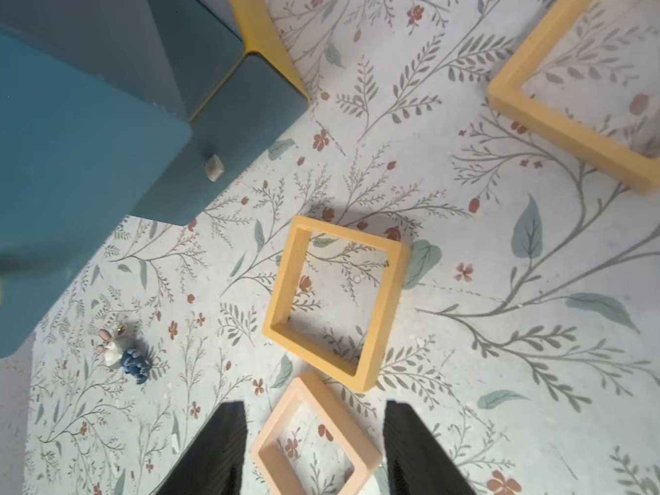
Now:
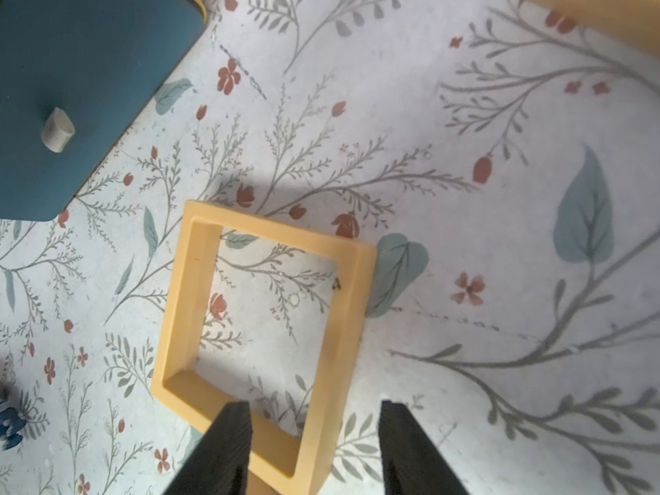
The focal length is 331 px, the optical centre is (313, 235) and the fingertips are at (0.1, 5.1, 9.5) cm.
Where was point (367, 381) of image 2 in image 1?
[401, 328]
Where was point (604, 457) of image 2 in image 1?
[534, 364]
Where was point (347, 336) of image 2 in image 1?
[390, 300]
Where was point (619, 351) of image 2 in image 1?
[543, 306]
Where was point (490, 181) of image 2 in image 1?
[478, 211]
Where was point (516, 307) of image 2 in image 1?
[490, 282]
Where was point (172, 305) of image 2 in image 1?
[279, 281]
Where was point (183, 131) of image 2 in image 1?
[287, 172]
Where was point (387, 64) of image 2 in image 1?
[422, 141]
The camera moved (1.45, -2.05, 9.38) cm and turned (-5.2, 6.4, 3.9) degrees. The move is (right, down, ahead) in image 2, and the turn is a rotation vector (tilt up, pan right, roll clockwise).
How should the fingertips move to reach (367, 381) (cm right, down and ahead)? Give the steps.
Match in image 1: (401, 328)
Lens distortion: small
With the camera's turn undone = (401, 328) rotated by (5.2, -6.4, -3.9) degrees = (366, 290)
Disparity in y = 290 - 381 = -91 px
Pixels from centre = 290 - 235 = 55 px
Depth = (focal length × move down - pixels from centre × move ahead) / disparity = (331 × (-2.05) - 55 × 9.38) / (-91) = (-678.55 - 515.9) / (-91) = -1194.45 / (-91) = 13.1 cm
Right of the camera ≈ 2.2 cm
Down from the camera ≈ 5.4 cm
Offset = (right, down, depth) - fingertips = (2.2, 5.4, 13.1) - (0.1, 5.1, 9.5) = (2.1, 0.3, 3.6) cm
Between the fingers? no
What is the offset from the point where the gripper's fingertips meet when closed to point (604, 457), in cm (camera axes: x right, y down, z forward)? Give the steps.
Match in image 1: (534, 364)
Lens distortion: small
With the camera's turn undone = (534, 364) rotated by (5.2, -6.4, -3.9) degrees = (485, 311)
Disparity in y = 311 - 457 = -146 px
Pixels from centre = 311 - 235 = 76 px
Depth = (focal length × move down - pixels from centre × move ahead) / disparity = (331 × (-2.05) - 76 × 9.38) / (-146) = (-678.55 - 712.88) / (-146) = -1391.43 / (-146) = 9.5 cm
Right of the camera ≈ 8.4 cm
Down from the camera ≈ 6.0 cm
Offset = (right, down, depth) - fingertips = (8.4, 6.0, 9.5) - (0.1, 5.1, 9.5) = (8.3, 0.9, 0.0) cm
Between the fingers? no
